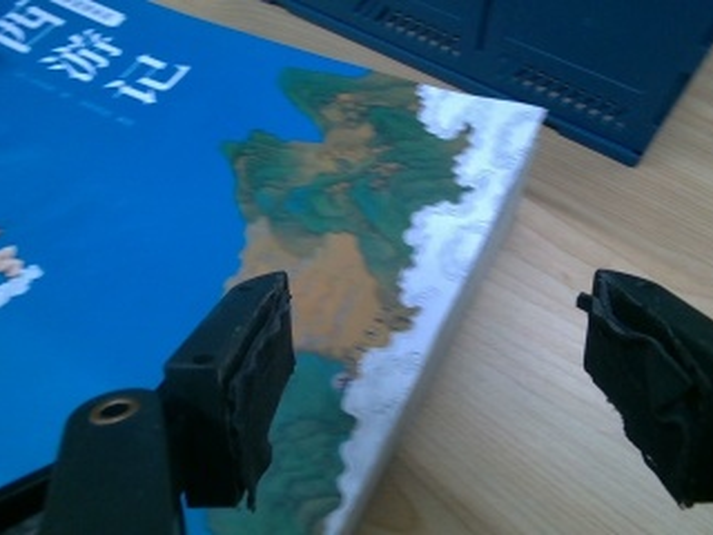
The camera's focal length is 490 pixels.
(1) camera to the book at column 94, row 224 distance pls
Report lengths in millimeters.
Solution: 181 millimeters
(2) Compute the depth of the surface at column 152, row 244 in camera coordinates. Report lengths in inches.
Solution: 6.9 inches
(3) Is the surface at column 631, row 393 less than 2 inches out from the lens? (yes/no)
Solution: no
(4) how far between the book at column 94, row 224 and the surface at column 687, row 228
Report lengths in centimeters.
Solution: 22.7 centimeters
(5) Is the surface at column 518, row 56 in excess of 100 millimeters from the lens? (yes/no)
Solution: yes
